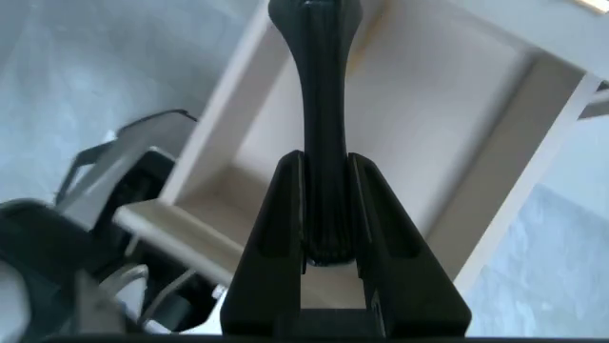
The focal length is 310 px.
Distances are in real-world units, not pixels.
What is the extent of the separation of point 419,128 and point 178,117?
48.2cm

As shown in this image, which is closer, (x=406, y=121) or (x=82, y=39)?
(x=406, y=121)

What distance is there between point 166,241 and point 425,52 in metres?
0.40

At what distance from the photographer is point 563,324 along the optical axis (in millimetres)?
801

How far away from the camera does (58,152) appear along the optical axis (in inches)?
37.30

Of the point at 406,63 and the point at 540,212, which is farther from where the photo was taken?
the point at 540,212

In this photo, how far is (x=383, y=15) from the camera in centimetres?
42.9

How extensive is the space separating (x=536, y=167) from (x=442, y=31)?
0.23 meters

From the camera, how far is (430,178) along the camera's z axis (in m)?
0.43

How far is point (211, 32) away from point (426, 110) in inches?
23.16

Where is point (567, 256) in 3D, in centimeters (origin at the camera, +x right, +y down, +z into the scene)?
(65.8, 21.4, 76.7)

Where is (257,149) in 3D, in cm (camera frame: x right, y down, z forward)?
(-7.0, -3.3, 47.3)

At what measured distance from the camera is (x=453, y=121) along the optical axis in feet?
1.40

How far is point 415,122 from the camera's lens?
0.43 metres

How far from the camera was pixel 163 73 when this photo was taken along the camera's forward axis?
82.0 centimetres

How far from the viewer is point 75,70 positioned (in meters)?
0.88

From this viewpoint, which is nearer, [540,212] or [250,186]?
[250,186]

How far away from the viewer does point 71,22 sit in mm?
852

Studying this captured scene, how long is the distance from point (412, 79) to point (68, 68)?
961 millimetres

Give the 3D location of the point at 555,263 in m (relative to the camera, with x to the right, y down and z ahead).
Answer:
(0.637, 0.235, 0.779)

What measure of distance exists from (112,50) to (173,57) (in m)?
0.19
